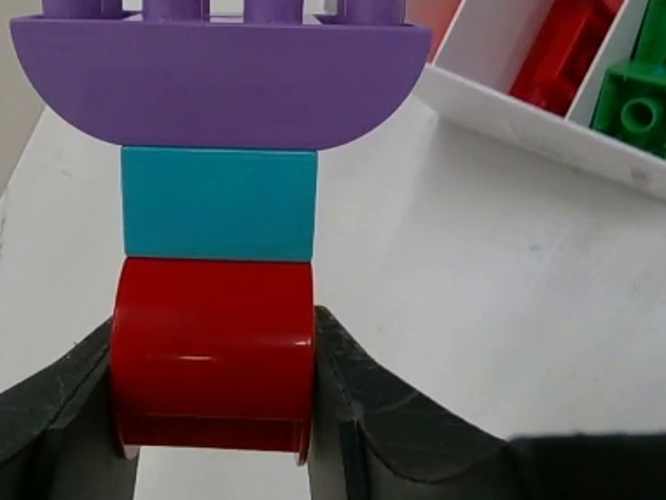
**If the screen darkens row by row starting at the top, which of the purple curved brick at (215, 79) or the cyan brick at (217, 201) goes dark first? Format: JSON**
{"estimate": "the purple curved brick"}

**To push the red brick at (214, 341) off the farther of the photo's left and right edges, which side of it do I poke, left or right? Format: JSON**
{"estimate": "left"}

